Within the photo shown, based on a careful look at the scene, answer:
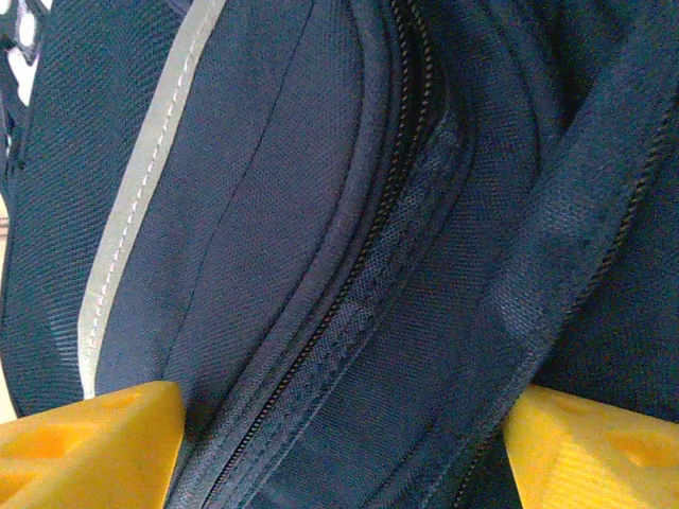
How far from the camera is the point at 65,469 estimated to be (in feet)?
0.190

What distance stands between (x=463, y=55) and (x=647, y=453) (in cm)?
7.9

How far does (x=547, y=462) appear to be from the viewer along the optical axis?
74 millimetres

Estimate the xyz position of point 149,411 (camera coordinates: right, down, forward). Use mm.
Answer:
(-36, 30, 78)

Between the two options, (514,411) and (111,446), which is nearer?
(111,446)

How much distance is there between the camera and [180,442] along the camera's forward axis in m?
0.094

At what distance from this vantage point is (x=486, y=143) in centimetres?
8.5

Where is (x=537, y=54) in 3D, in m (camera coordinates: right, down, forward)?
(0.039, -0.039, 0.080)

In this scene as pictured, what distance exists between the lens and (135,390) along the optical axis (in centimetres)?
8.4

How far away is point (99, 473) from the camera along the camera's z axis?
0.207 ft

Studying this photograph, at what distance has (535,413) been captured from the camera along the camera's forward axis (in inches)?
3.11

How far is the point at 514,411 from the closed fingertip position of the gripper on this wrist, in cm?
3.7

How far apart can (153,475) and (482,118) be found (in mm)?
96

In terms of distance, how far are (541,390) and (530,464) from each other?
15 millimetres

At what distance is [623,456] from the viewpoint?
0.207 feet

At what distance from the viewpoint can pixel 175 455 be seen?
0.091 meters

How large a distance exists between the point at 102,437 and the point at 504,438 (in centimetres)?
8.1

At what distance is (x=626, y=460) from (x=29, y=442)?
9.4cm

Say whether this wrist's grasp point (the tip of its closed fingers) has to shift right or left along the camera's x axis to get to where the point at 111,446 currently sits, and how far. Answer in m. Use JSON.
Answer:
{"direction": "left", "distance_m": 0.038}

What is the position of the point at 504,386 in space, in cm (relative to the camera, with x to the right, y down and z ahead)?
(3.1, 2.5, 7.8)

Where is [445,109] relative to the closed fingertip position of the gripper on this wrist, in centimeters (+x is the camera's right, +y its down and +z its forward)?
(2.0, -6.2, -1.2)
